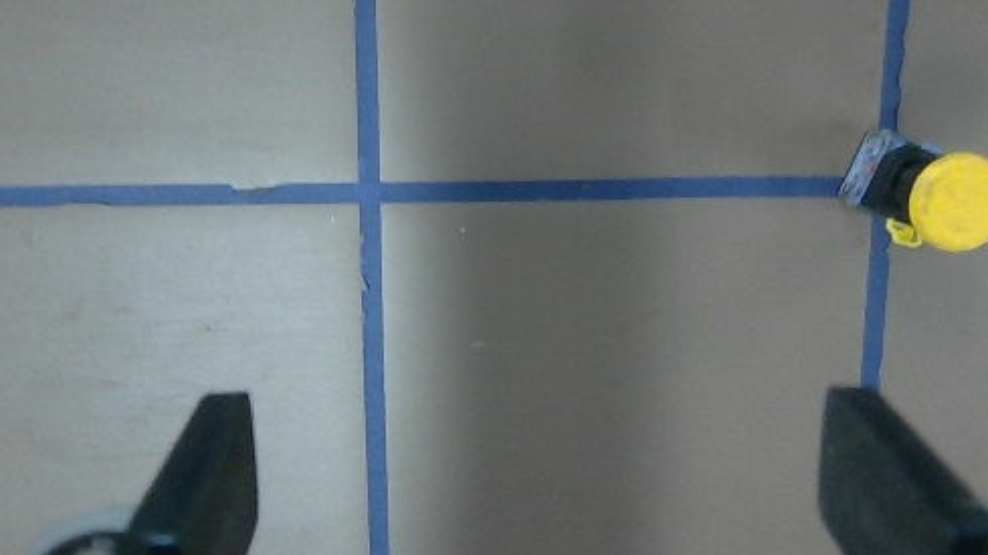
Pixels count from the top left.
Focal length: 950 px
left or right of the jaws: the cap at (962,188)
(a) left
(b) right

b

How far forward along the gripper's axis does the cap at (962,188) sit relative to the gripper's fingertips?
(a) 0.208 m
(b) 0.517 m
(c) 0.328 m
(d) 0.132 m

a

